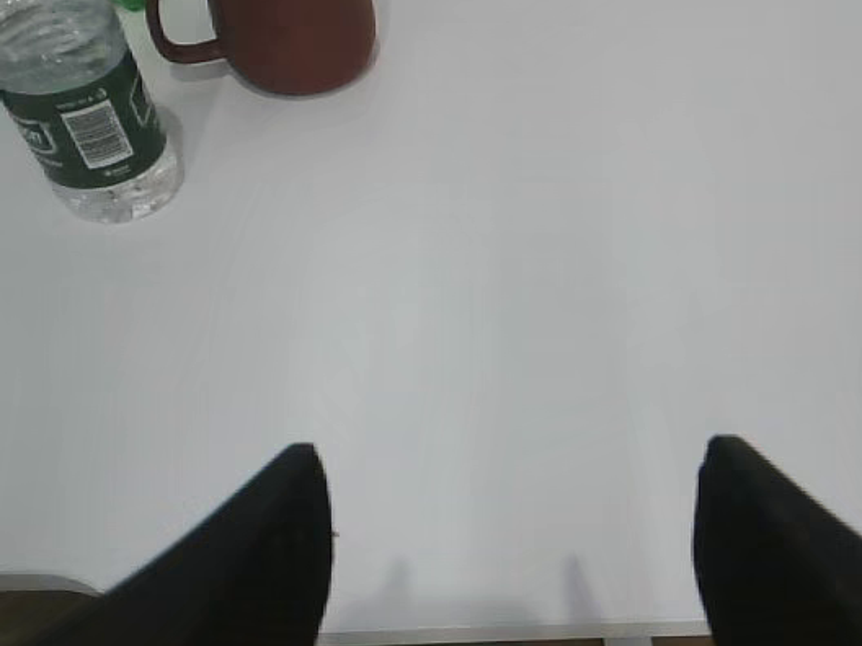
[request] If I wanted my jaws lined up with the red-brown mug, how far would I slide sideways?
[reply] Left: 10.0 centimetres
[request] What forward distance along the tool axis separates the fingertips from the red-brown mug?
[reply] Roughly 31.3 centimetres
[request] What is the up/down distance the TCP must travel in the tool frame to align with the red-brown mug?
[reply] Up: 4.6 centimetres
